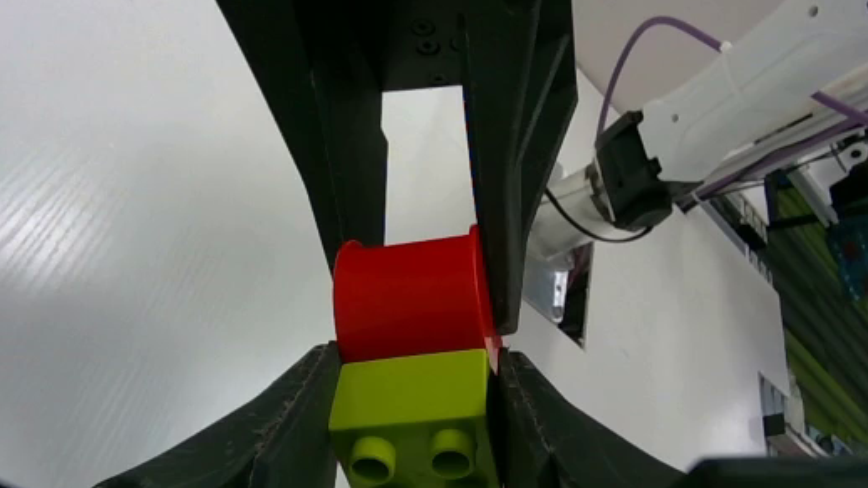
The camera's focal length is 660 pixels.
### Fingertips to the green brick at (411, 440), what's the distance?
26 millimeters.

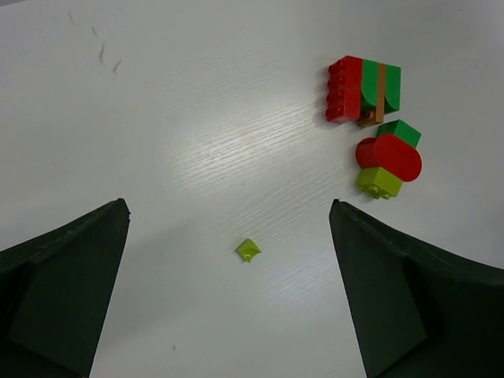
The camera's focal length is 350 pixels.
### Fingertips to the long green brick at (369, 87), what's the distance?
270 millimeters.

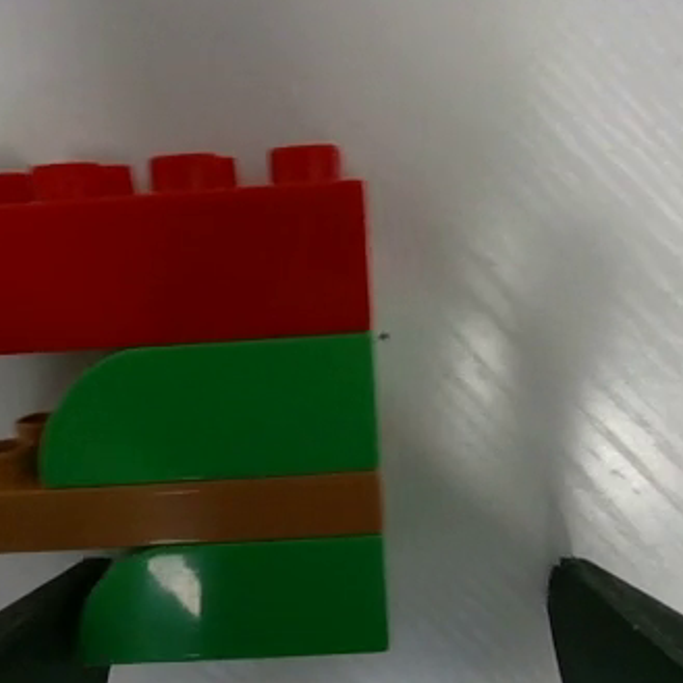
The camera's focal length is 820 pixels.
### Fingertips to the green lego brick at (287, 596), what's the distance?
29 millimeters.

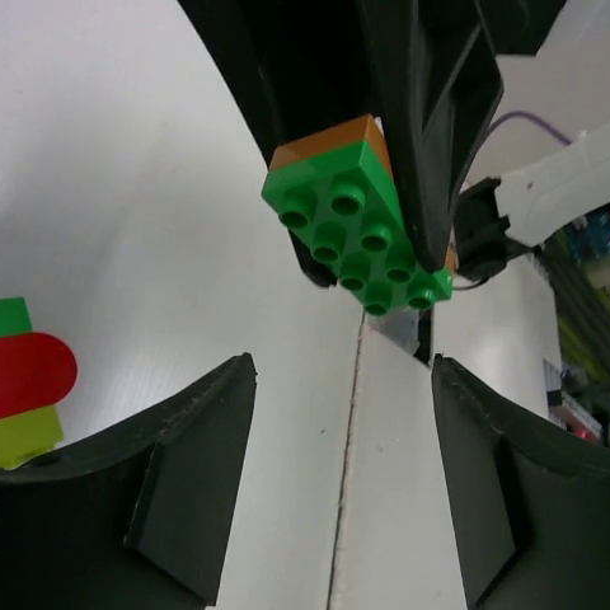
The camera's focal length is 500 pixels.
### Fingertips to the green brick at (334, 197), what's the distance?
52 millimeters.

